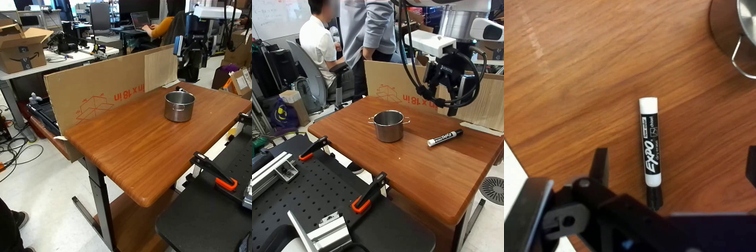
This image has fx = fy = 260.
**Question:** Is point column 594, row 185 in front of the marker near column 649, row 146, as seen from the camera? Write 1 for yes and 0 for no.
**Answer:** 1

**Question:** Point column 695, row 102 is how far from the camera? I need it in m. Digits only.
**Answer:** 0.265

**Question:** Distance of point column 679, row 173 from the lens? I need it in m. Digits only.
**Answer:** 0.277

